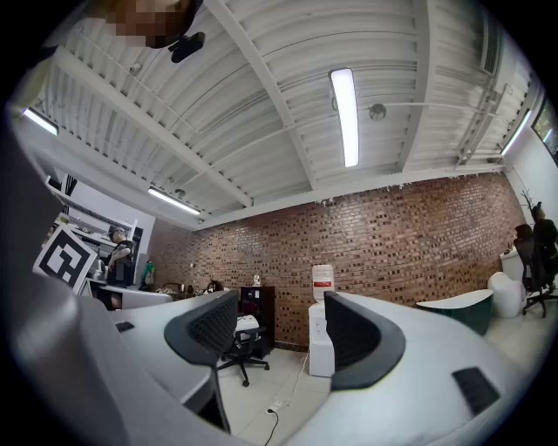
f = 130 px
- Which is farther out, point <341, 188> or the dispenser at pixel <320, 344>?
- Point <341, 188>
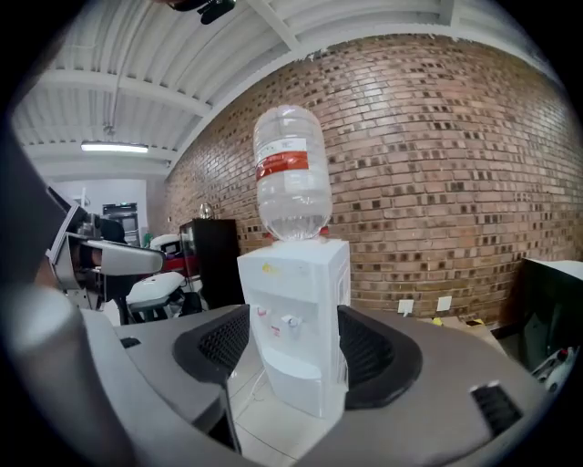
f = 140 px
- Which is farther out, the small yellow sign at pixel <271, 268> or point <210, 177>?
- Point <210, 177>
